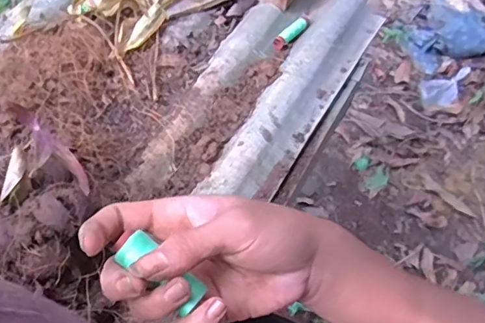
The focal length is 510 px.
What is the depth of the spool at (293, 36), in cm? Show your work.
Opposite edges: (274, 48), (308, 18)
Physical size ≈ 5.3 cm
Size in the image = sqrt((308 - 274)^2 + (48 - 18)^2) = 45 px
Depth = focal length * physical size / size in the image = 510 * 5.3 / 45 = 60.1 cm
